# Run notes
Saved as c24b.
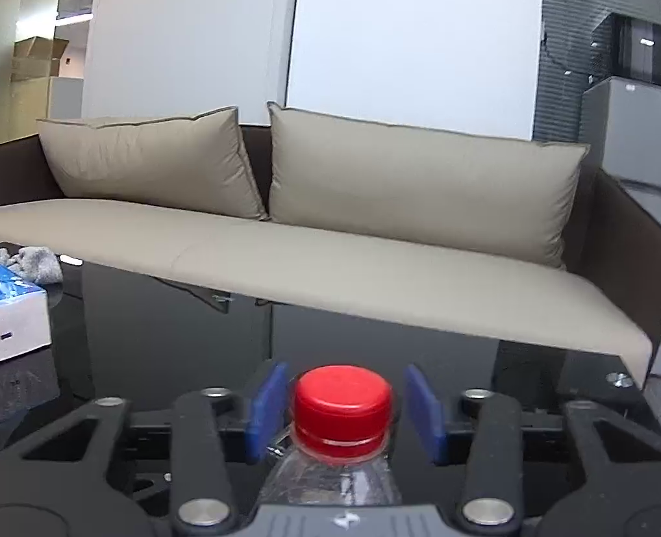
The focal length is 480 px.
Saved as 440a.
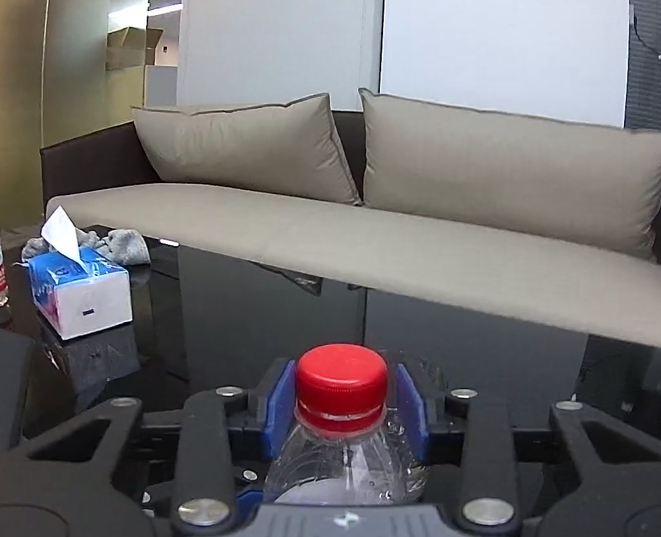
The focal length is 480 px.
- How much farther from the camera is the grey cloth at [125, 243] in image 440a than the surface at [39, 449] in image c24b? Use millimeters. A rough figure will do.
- 769 mm.
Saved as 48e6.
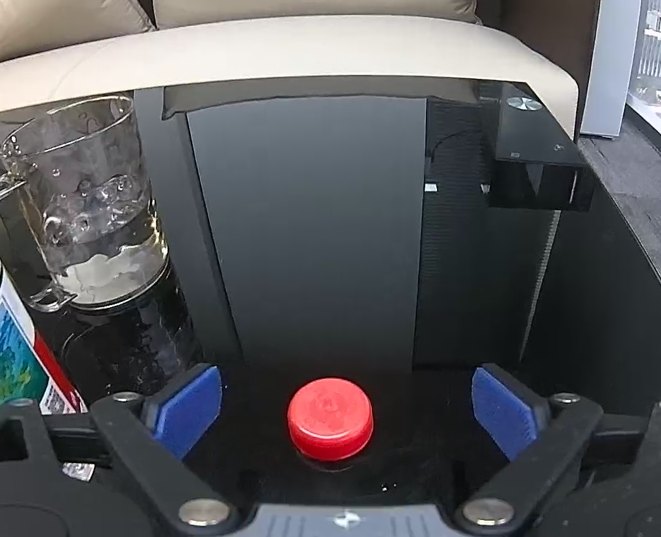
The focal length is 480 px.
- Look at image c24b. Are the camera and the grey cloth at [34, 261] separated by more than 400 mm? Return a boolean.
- True
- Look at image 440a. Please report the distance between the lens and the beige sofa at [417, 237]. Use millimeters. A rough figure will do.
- Around 1217 mm.
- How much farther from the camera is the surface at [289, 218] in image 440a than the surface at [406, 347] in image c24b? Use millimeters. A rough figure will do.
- 670 mm.
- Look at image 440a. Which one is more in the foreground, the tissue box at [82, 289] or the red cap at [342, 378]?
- The red cap.
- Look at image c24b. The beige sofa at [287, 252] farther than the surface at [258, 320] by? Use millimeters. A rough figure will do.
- Around 458 mm.
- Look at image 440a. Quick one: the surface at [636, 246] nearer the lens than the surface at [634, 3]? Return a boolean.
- True
